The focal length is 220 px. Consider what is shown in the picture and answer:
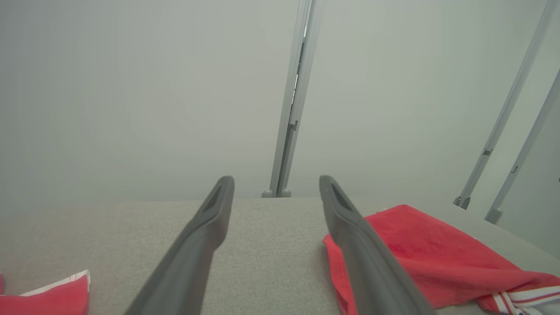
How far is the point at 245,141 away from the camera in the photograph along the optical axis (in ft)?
2.274

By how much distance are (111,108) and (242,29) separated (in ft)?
1.323

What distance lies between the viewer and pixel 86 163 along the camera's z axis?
0.576 metres

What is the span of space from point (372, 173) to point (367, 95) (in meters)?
0.316

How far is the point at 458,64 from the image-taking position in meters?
0.811

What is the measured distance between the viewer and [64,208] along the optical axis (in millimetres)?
346

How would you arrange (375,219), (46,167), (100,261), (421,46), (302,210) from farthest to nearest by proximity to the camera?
1. (421,46)
2. (46,167)
3. (302,210)
4. (375,219)
5. (100,261)

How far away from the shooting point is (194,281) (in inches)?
2.44

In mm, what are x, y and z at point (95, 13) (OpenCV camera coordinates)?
(-422, -318, 472)

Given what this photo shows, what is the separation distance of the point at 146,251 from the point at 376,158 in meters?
0.815

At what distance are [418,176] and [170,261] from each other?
3.583ft

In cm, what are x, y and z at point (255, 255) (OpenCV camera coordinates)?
(-3.2, 14.1, 29.3)

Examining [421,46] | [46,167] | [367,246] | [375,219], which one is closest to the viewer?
[367,246]

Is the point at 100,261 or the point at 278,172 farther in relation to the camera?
the point at 278,172

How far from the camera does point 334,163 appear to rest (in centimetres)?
82.3

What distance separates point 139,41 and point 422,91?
0.941 metres

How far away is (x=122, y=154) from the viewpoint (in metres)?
0.596

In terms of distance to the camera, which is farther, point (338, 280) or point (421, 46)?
point (421, 46)

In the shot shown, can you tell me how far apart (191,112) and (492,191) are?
4.410 ft

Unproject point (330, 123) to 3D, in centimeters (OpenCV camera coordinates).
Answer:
(18.3, -10.1, 76.6)

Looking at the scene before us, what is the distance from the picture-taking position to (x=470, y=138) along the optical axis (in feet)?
3.098

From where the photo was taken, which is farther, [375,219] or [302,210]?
[302,210]

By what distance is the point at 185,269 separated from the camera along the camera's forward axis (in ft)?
0.206
